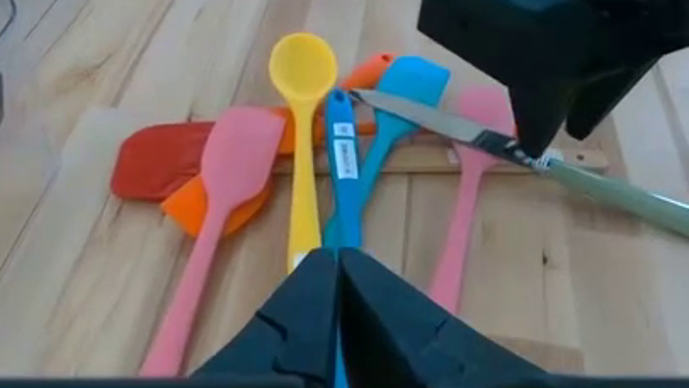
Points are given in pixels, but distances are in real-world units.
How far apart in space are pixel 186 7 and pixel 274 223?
22.6 centimetres

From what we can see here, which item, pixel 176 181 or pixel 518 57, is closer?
pixel 518 57

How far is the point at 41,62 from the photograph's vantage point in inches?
15.13

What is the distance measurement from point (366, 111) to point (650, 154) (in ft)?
0.602

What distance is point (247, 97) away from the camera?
1.236 feet

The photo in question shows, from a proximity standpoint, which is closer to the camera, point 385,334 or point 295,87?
point 385,334

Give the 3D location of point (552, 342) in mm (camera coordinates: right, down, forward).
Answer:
(101, 73, 286)

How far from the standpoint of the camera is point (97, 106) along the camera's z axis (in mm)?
360

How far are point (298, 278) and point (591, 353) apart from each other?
24.2cm

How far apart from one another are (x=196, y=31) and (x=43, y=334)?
0.830 ft

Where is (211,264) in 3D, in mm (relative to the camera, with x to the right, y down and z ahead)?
(-72, 38, 295)

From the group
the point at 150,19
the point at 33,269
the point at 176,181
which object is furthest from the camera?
the point at 150,19

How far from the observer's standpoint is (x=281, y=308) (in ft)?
0.251

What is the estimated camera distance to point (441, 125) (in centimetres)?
34.2

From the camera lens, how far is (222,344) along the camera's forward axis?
26.9cm

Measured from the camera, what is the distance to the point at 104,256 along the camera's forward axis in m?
0.293

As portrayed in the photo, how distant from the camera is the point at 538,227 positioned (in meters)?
0.328

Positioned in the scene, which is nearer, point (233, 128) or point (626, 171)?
point (233, 128)

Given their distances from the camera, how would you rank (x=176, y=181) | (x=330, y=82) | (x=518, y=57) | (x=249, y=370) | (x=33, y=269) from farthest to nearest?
(x=330, y=82) > (x=176, y=181) > (x=33, y=269) > (x=518, y=57) > (x=249, y=370)

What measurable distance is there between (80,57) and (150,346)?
0.786 feet

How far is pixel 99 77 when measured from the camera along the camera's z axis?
37.8 centimetres

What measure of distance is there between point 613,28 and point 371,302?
21.4 centimetres

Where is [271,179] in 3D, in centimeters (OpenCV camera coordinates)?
(-4.3, -0.8, 31.5)
